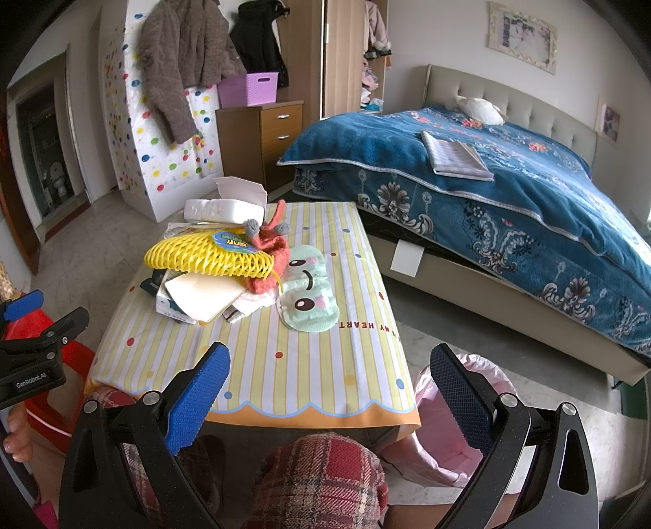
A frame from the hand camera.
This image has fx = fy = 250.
### Camera-to-surface at (508, 338) range? No need to be exact. Answer in a sentence.
From where the picture was taken, the surface at (508, 338) is about 79 centimeters away.

### Depth to the surface at (272, 361), please. No need to be exact. Answer in a sentence.
The estimated depth of the surface at (272, 361) from the camera is 29 centimeters.

### Estimate the true distance between the surface at (179, 173) and the surface at (200, 142). No need to be exact. Answer in a sentence.
The 3D distance between the surface at (179, 173) and the surface at (200, 142) comes to 25 centimeters.

